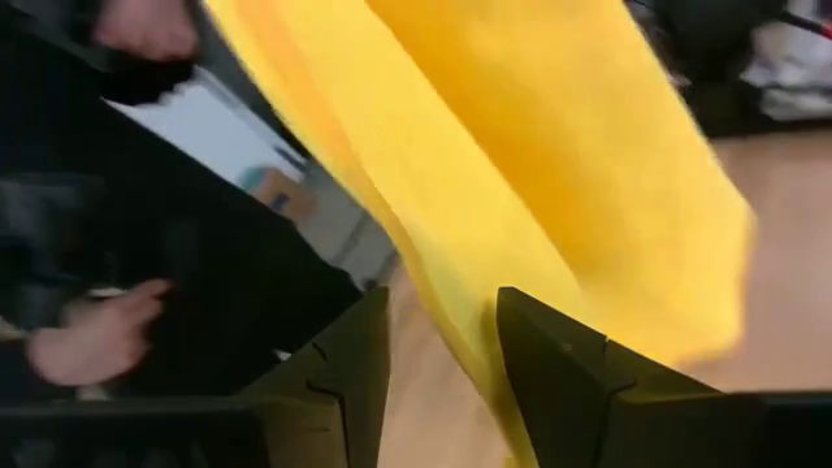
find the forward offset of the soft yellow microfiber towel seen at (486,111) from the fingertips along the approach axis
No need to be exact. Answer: roughly 0.07 meters
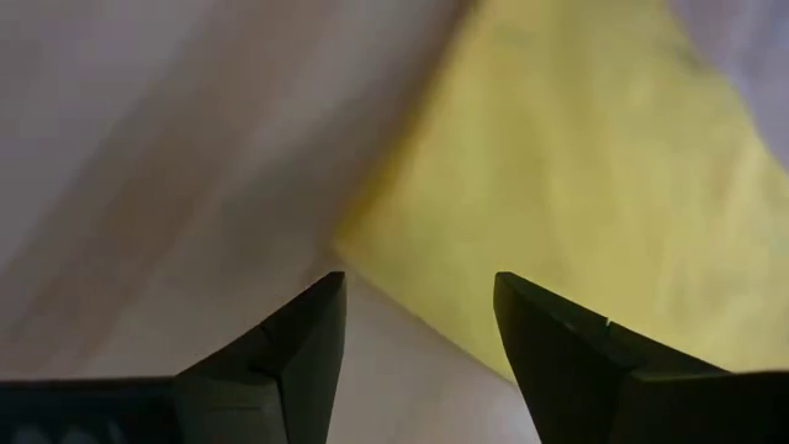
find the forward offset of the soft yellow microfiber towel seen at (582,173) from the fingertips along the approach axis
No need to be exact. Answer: roughly 0.08 meters
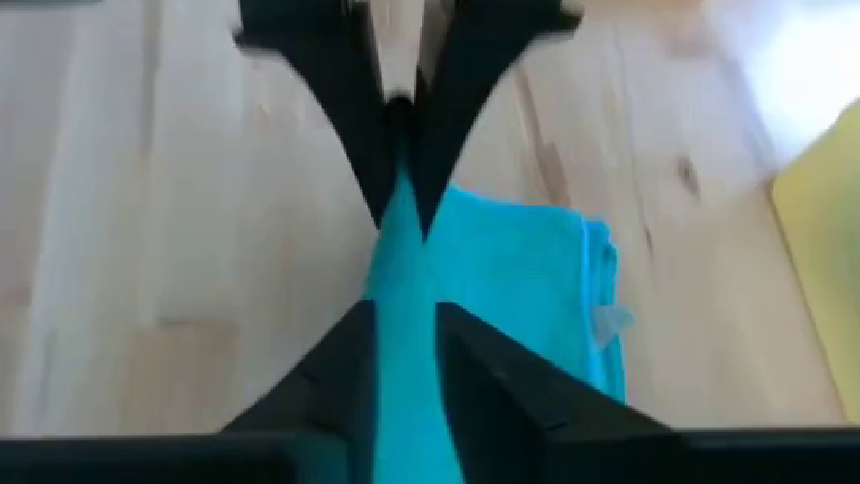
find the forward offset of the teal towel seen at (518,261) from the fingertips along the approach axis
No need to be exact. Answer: roughly 0.12 meters
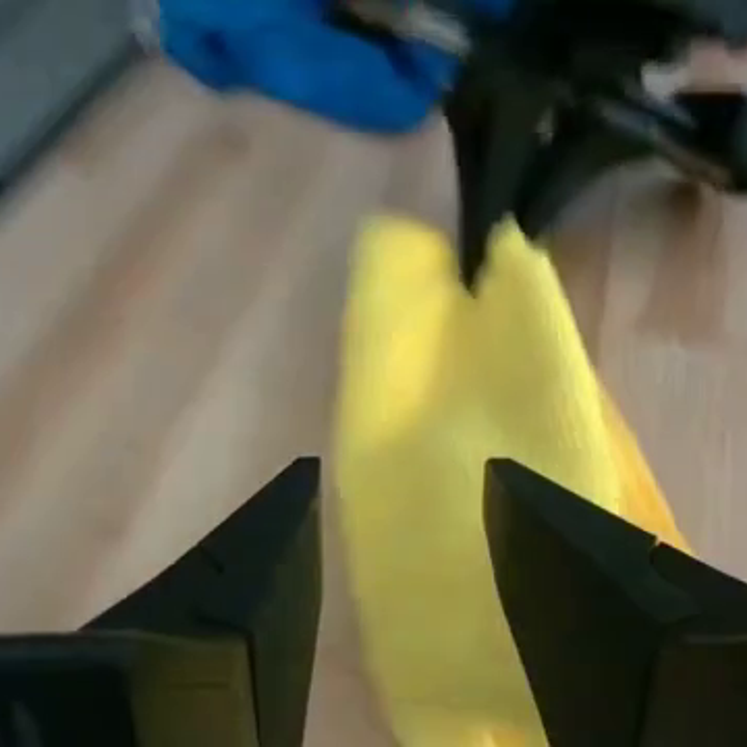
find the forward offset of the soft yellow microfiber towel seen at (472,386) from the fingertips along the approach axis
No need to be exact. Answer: roughly 0.12 meters
